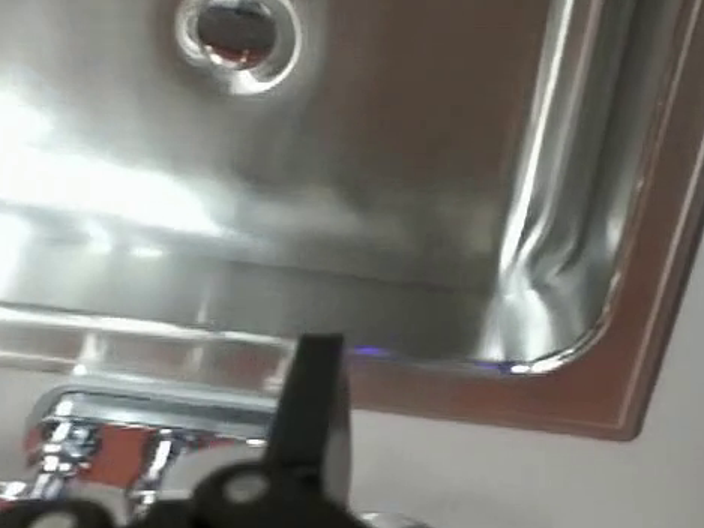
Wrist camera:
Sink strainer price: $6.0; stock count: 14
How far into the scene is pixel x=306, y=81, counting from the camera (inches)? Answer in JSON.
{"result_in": 23.3}

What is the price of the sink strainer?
$6.0

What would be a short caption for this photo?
Wrist-camera view over a stainless steel sink

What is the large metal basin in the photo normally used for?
Washing dishes or hands

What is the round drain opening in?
The bottom of the metal sink

